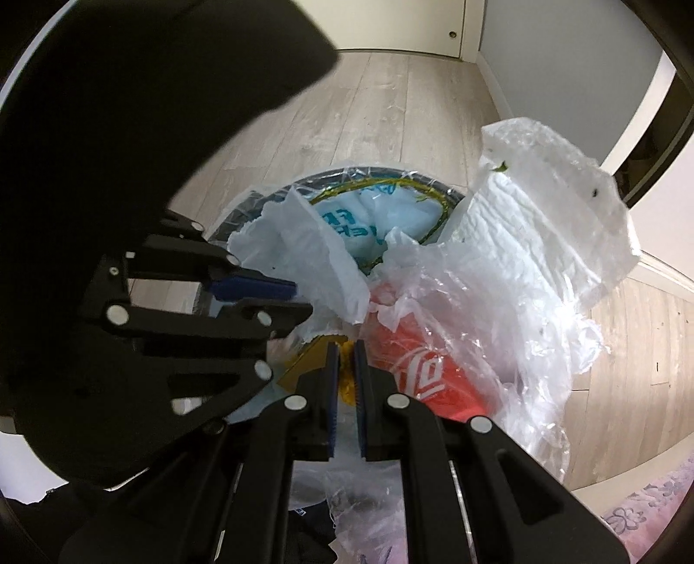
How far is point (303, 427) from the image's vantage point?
75 millimetres

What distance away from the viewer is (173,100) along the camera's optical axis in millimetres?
35

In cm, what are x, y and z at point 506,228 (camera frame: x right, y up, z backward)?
(10.9, 4.0, -15.0)

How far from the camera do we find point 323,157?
2.096 ft

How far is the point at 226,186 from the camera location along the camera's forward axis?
2.153ft

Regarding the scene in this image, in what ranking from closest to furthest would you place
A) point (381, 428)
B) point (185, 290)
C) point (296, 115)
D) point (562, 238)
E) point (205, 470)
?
point (205, 470), point (381, 428), point (562, 238), point (185, 290), point (296, 115)

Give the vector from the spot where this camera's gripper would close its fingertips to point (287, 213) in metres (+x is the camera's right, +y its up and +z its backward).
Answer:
(-0.037, 0.086, -0.037)

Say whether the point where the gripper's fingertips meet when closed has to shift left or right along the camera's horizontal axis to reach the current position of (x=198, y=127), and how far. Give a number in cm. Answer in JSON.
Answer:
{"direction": "left", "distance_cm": 3.1}

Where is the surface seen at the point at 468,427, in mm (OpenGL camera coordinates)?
(39, -43, -68)

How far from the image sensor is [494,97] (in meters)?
0.67

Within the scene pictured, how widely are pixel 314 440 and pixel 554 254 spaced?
0.579ft

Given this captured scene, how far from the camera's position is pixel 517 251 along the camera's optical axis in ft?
0.48

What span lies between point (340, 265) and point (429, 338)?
65mm

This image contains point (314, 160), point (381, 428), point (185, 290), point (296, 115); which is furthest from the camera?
point (296, 115)

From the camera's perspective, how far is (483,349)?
5.26 inches

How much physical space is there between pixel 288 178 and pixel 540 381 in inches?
26.17

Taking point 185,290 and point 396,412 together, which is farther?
point 185,290

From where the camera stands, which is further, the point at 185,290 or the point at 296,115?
the point at 296,115

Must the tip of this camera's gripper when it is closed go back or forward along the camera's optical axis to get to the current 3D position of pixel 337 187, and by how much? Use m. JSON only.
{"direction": "forward", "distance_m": 0.066}

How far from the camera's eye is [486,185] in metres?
0.16

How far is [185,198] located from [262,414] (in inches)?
31.85

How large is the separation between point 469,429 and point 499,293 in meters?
0.10

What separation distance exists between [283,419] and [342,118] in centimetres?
83.2

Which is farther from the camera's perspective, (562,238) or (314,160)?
(314,160)

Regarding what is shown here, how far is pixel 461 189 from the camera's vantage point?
56.3cm

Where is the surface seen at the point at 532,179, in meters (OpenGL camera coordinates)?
(0.122, 0.070, -0.128)

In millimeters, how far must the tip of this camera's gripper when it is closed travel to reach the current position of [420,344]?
44
